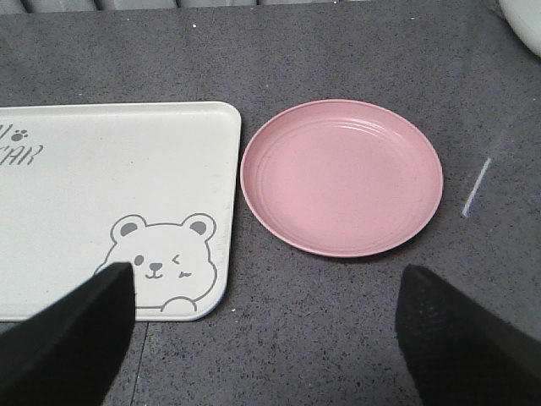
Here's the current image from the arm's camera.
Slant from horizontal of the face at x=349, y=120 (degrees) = 28
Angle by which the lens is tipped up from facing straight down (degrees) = 35
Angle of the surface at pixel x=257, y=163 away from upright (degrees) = 55
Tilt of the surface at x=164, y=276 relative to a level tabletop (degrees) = 0
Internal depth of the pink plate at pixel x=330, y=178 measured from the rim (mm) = 22
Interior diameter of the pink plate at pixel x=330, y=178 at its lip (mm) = 189
